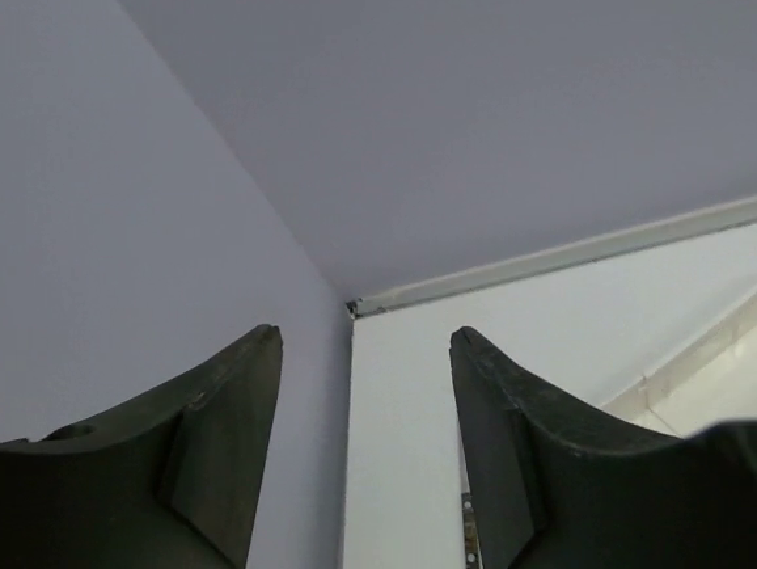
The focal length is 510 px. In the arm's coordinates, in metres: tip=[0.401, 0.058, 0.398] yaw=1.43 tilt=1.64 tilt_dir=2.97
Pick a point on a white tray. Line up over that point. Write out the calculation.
White tray: at (739, 371)
Where the gripper would land: below the picture
Gap right in the picture ≈ 0.199 m
Gap up in the picture ≈ 0.150 m
Picture right, in the arm's axes = (cos(yaw), sin(yaw)) = (cos(1.43), sin(1.43)) = (0.140, 0.990)
Picture up, in the arm's axes = (-sin(yaw), cos(yaw)) = (-0.990, 0.140)
Move = gap right × picture right + gap up × picture up = 0.199 × (0.140, 0.990) + 0.150 × (-0.990, 0.140) = (-0.121, 0.218) m
Target = tip + move = (0.401, 0.058) + (-0.121, 0.218) = (0.280, 0.276) m
Distance to move = √((-0.121)² + 0.218²) = 0.249 m
Lined up before the move (within 0.02 m)? 0.249 ≥ 0.02, so no
